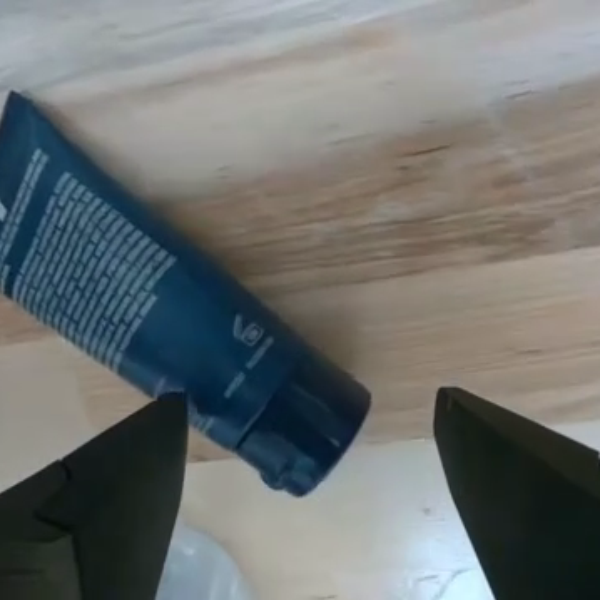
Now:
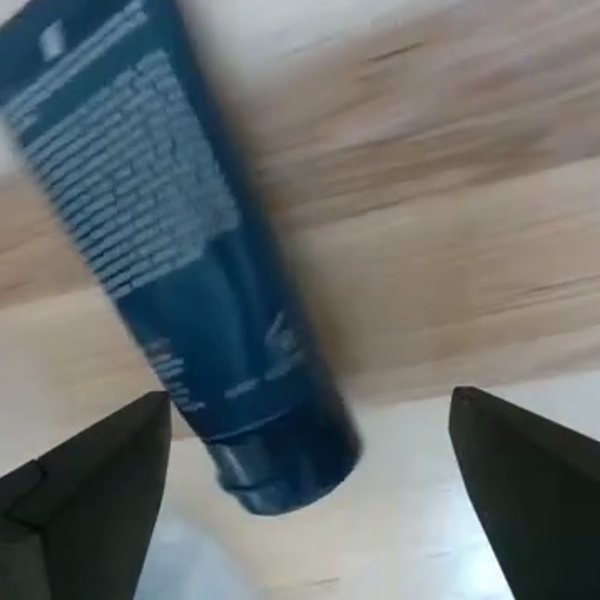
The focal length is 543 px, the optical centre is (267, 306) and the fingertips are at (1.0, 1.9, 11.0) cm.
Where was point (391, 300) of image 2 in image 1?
[398, 352]
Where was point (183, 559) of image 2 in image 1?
[199, 569]
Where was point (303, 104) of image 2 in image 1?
[345, 184]
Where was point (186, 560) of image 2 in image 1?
[202, 571]
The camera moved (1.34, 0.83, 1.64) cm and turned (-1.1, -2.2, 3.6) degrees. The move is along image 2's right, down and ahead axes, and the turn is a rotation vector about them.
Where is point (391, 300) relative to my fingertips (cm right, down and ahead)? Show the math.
In image 1: (398, 352)
Lens distortion: small
With the camera's turn undone = (398, 352) rotated by (1.1, 2.2, -3.6) degrees = (422, 333)
Parallax in y = 333 - 300 = 33 px
Pixels from centre = 333 - 306 = 27 px
Depth = (focal length × move down - pixels from centre × move ahead) / parallax = (543 × 0.83 - 27 × 1.64) / 33 = (450.69 - 44.28) / 33 = 406.41 / 33 = 12.3 cm
Right of the camera = (x - centre x) × depth / focal length = (391 - 267) × 12.3 / 543 = 2.8 cm
Down from the camera = (y - centre y) × depth / focal length = (300 - 306) × 12.3 / 543 = -0.1 cm
From the fingertips = (right, down, depth) - fingertips = (2.8, -0.1, 12.3) - (1.0, 1.9, 11.0) = (1.8, -2.0, 1.3) cm
Between the fingers? no
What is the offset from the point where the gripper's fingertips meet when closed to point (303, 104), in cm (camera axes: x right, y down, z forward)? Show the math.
In image 1: (345, 184)
Lens distortion: small
With the camera's turn undone = (345, 184) rotated by (1.1, 2.2, -3.6) degrees = (359, 167)
Parallax in y = 167 - 104 = 63 px
Pixels from centre = 167 - 306 = -139 px
Depth = (focal length × move down - pixels from centre × move ahead) / parallax = (543 × 0.83 - (-139) × 1.64) / 63 = (450.69 - (-227.96)) / 63 = 678.65 / 63 = 10.8 cm
Right of the camera = (x - centre x) × depth / focal length = (303 - 267) × 10.8 / 543 = 0.7 cm
Down from the camera = (y - centre y) × depth / focal length = (104 - 306) × 10.8 / 543 = -4.0 cm
From the fingertips = (right, down, depth) - fingertips = (0.7, -4.0, 10.8) - (1.0, 1.9, 11.0) = (-0.3, -5.9, -0.2) cm
Between the fingers? no
